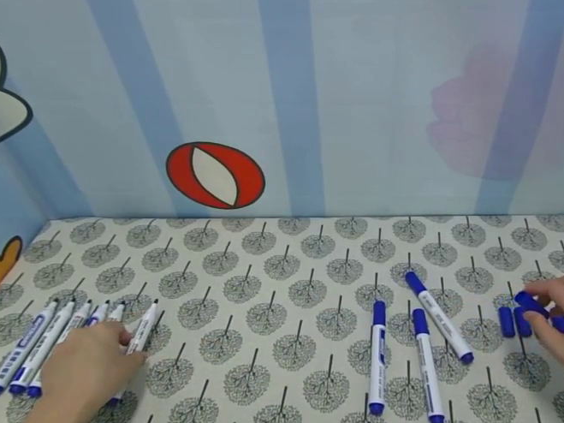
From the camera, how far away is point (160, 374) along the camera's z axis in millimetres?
526

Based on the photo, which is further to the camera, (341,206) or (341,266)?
(341,206)

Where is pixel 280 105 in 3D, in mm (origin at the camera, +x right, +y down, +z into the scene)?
(-1, -147, 561)

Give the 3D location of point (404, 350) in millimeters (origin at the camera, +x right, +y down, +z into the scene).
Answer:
(142, 180, 506)

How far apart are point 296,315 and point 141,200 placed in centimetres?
32.4

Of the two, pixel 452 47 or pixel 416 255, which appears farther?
pixel 416 255

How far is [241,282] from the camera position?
61.3 centimetres

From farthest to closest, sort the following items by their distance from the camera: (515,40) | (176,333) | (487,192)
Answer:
(487,192) → (176,333) → (515,40)

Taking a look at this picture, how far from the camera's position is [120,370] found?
46.3 centimetres

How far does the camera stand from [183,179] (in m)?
0.679

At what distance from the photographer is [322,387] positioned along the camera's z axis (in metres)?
0.487

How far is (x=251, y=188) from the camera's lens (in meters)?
0.674

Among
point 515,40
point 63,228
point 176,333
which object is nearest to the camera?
point 515,40

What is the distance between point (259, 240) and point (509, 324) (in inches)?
14.21

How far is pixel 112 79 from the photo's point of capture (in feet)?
1.860

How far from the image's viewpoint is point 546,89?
49.4cm

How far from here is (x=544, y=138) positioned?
545 millimetres

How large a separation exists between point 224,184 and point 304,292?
0.215 metres

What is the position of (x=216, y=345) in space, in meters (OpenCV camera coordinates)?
(-0.074, 0.174, 0.547)

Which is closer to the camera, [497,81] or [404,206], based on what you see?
[497,81]

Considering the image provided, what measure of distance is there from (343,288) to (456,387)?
190 mm

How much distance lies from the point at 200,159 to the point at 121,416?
1.158 ft

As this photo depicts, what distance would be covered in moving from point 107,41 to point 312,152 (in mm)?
279
